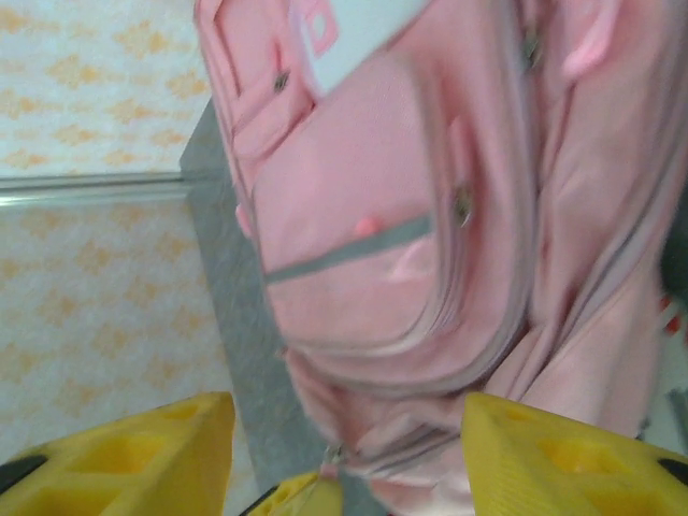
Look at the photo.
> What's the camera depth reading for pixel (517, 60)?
~156 mm.
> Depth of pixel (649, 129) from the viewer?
~132 mm.
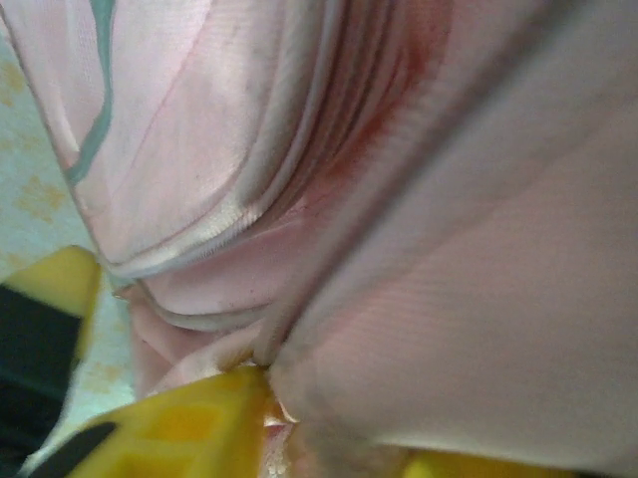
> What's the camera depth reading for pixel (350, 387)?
~75 mm.
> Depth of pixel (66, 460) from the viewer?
~55 mm.
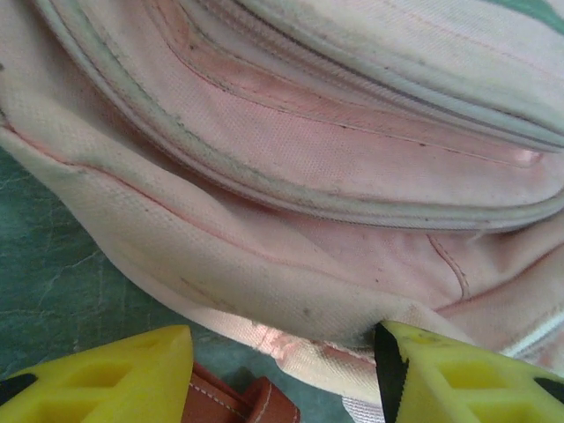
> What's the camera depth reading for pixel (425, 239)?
~151 mm.
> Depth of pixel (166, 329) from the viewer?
~87 mm.
